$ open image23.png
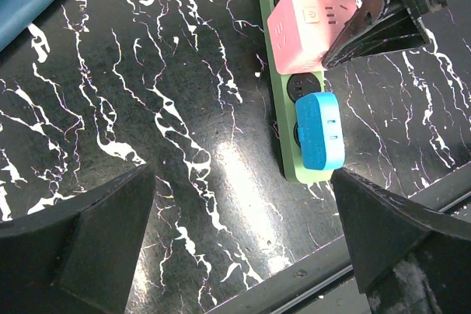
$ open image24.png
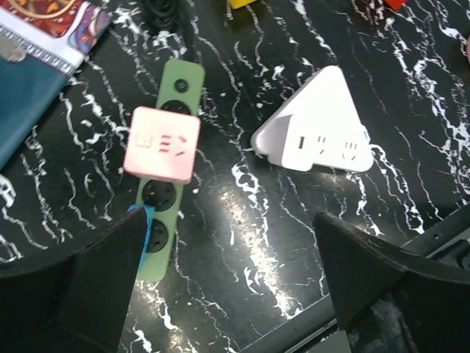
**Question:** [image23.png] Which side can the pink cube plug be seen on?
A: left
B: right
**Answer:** B

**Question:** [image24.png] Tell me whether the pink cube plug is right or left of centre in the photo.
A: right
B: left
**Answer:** B

